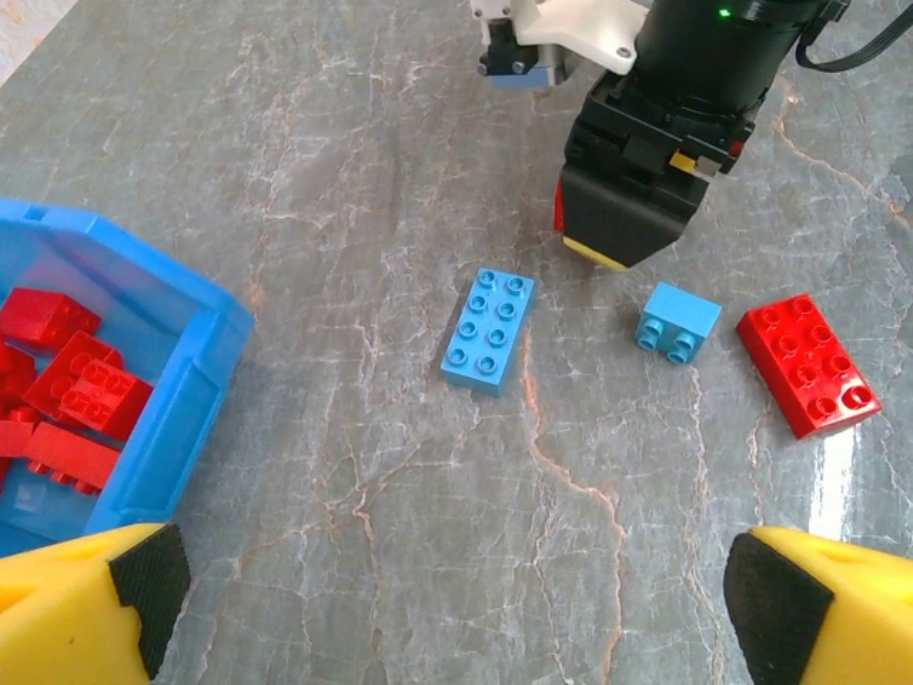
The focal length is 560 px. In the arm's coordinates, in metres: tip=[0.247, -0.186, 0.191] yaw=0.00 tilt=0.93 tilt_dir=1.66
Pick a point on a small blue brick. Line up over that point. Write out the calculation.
Small blue brick: at (676, 324)
Going straight down, the gripper lands at: (511, 599)
Error right in the image ≈ 0.086 m
Error up in the image ≈ 0.117 m
Image right, in the arm's axes = (cos(yaw), sin(yaw)) = (cos(0.00), sin(0.00)) = (1.000, 0.000)
Image up, in the arm's axes = (-sin(yaw), cos(yaw)) = (0.000, 1.000)
Move = error right × image right + error up × image up = 0.086 × (1.000, 0.000) + 0.117 × (0.000, 1.000) = (0.086, 0.117) m
Goal = tip + move = (0.247, -0.186) + (0.086, 0.117) = (0.333, -0.069) m
Length of the move = √(0.086² + 0.117²) = 0.145 m
Lined up to begin with (within 0.02 m)? 0.145 ≥ 0.02, so no
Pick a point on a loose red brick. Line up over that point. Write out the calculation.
Loose red brick: at (808, 366)
Going straight down, the gripper lands at: (511, 599)
Error right in the image ≈ 0.143 m
Error up in the image ≈ 0.096 m
Image right, in the arm's axes = (cos(yaw), sin(yaw)) = (cos(0.00), sin(0.00)) = (1.000, 0.000)
Image up, in the arm's axes = (-sin(yaw), cos(yaw)) = (0.000, 1.000)
Move = error right × image right + error up × image up = 0.143 × (1.000, 0.000) + 0.096 × (0.000, 1.000) = (0.143, 0.096) m
Goal = tip + move = (0.247, -0.186) + (0.143, 0.096) = (0.390, -0.090) m
Length of the move = √(0.143² + 0.096²) = 0.172 m
Lined up to begin with (within 0.02 m)? 0.172 ≥ 0.02, so no
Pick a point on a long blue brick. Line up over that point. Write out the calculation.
Long blue brick: at (488, 333)
Going straight down, the gripper lands at: (511, 599)
Error right in the image ≈ -0.004 m
Error up in the image ≈ 0.124 m
Image right, in the arm's axes = (cos(yaw), sin(yaw)) = (cos(0.00), sin(0.00)) = (1.000, 0.000)
Image up, in the arm's axes = (-sin(yaw), cos(yaw)) = (0.000, 1.000)
Move = error right × image right + error up × image up = -0.004 × (1.000, 0.000) + 0.124 × (0.000, 1.000) = (-0.004, 0.124) m
Goal = tip + move = (0.247, -0.186) + (-0.004, 0.124) = (0.243, -0.062) m
Length of the move = √((-0.004)² + 0.124²) = 0.124 m
Lined up to begin with (within 0.02 m)? 0.124 ≥ 0.02, so no
